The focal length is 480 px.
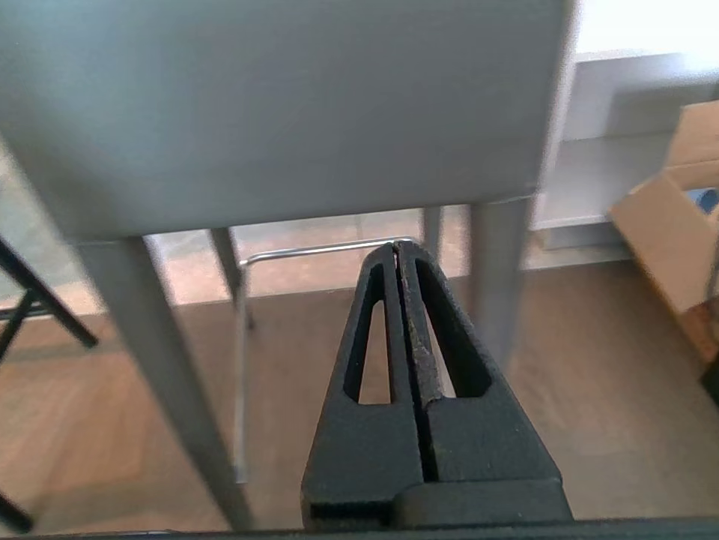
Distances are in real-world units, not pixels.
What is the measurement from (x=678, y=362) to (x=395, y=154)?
2.624 feet

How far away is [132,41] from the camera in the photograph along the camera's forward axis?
0.27m

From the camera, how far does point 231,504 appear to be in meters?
0.64

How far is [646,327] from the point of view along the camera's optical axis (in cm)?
92.2

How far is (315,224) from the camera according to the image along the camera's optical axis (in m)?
1.24

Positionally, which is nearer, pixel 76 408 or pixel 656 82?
pixel 76 408

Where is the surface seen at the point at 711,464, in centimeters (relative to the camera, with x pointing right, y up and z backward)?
(53.2, -29.4, -71.8)

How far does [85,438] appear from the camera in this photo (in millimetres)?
831

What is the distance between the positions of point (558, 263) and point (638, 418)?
1.249 ft

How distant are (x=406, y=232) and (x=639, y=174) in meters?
0.55

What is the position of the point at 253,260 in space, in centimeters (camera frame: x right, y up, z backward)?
(-20.7, 1.9, -93.9)

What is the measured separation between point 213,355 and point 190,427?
17.37 inches

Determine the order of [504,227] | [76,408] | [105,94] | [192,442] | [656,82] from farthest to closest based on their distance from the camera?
[656,82]
[76,408]
[192,442]
[504,227]
[105,94]

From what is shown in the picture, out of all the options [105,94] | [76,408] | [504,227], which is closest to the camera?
[105,94]

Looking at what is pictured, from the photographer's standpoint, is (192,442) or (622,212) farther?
(622,212)

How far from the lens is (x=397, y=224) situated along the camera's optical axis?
1.21 m

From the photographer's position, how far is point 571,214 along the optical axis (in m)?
1.01

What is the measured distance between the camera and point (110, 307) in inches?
15.80

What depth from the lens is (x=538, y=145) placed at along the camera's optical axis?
33.6cm

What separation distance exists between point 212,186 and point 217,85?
7.1 centimetres

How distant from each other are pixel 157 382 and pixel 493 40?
1.364ft

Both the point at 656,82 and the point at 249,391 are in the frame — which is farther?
the point at 656,82

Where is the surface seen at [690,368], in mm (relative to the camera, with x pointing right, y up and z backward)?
(589, -176, -849)
